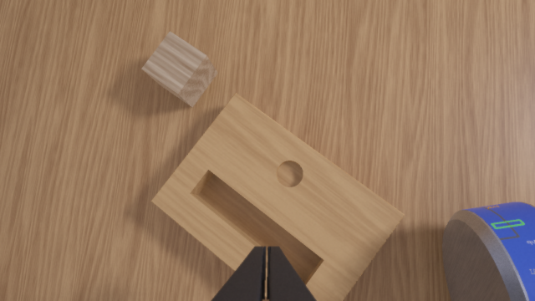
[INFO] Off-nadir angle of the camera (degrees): 12
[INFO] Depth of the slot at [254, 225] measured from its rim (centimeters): 1.7
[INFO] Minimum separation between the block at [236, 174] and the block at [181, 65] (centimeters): 2.6
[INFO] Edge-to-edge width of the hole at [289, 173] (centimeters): 1.6
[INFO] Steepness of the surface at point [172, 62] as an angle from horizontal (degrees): 0
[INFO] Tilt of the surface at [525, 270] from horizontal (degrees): 24
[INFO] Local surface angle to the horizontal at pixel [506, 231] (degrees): 49
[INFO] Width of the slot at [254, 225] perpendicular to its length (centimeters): 1.8
